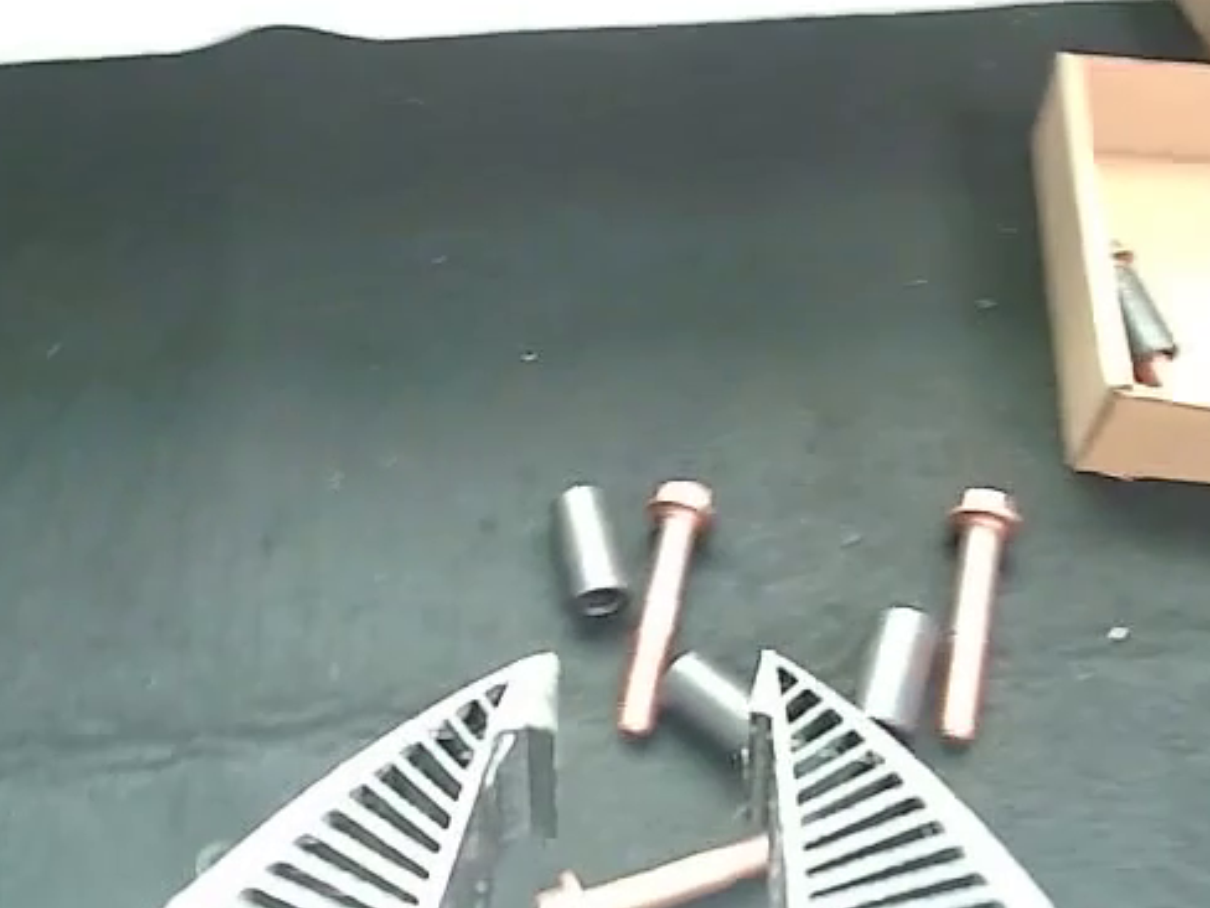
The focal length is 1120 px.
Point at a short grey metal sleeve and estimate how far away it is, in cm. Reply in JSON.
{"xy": [583, 534], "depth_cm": 30.4}
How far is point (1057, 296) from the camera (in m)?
0.364
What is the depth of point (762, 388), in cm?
35.1
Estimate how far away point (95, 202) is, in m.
0.378
